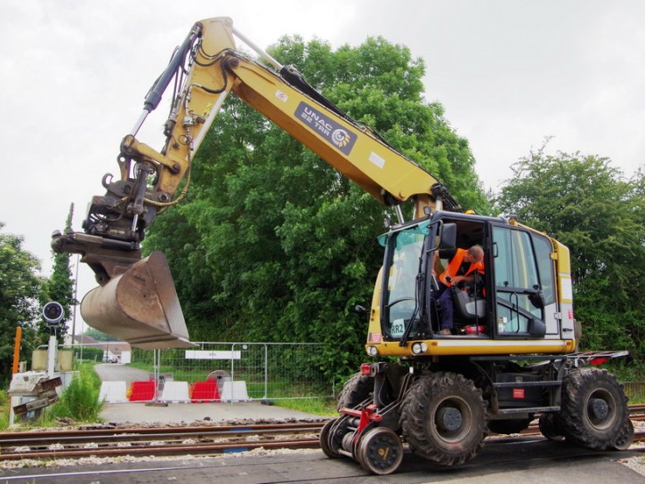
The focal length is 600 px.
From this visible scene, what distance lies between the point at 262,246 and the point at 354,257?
318 cm

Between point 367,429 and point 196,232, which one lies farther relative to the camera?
point 196,232

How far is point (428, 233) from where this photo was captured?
6710mm

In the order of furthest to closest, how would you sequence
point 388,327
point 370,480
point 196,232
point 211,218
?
point 196,232
point 211,218
point 388,327
point 370,480

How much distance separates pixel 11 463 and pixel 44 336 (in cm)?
1803

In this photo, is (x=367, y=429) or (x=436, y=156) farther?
(x=436, y=156)

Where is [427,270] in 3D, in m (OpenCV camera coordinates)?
(1.14, 0.30, 6.54)

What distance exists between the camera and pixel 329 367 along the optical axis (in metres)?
16.0

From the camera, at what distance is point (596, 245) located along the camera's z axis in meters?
19.4

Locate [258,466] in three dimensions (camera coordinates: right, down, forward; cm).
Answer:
(-69, 241, 643)

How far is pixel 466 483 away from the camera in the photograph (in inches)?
227

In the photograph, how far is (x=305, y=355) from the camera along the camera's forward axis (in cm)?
1624

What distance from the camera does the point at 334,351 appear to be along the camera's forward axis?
1593cm

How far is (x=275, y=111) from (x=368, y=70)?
1135 centimetres

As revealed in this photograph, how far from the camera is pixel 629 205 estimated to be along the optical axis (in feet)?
67.8

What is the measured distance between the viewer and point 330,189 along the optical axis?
1701 cm

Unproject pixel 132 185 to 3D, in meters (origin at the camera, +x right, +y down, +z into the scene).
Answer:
(-1.95, -0.58, 6.14)

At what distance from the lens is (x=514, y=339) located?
22.6ft

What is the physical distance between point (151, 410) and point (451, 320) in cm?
850

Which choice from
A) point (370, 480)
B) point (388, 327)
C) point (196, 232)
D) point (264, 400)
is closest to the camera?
point (370, 480)

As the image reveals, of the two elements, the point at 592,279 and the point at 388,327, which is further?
the point at 592,279

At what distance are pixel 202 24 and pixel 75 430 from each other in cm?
647

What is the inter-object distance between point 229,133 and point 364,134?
43.3 ft
